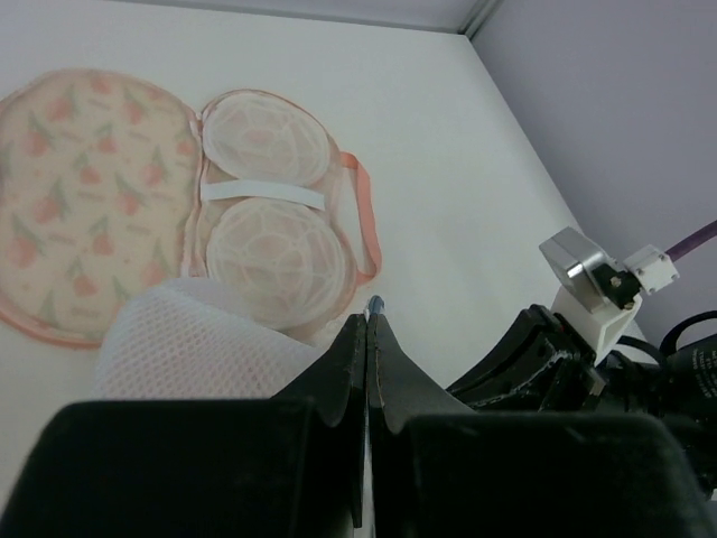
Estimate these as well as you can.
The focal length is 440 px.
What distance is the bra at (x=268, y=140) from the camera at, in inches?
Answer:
21.3 inches
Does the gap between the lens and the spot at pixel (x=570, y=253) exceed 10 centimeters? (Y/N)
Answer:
Y
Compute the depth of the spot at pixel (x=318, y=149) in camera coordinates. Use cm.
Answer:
55.5 centimeters
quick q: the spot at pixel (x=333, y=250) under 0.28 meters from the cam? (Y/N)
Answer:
N
